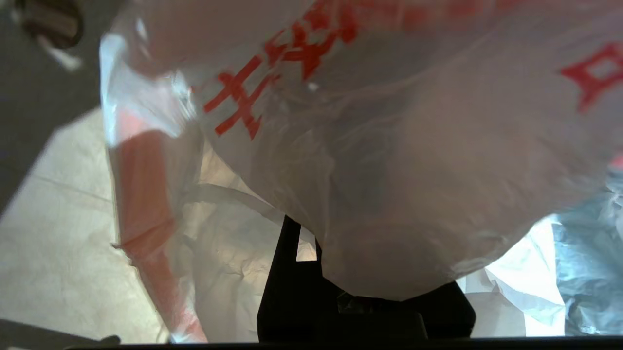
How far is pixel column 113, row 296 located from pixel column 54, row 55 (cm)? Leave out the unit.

32.4

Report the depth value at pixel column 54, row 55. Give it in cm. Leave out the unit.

32.6

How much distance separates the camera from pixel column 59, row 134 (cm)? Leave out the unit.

35.8

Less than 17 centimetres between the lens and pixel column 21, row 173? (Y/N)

N

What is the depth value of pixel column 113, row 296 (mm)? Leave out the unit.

452

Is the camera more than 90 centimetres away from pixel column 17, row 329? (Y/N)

N

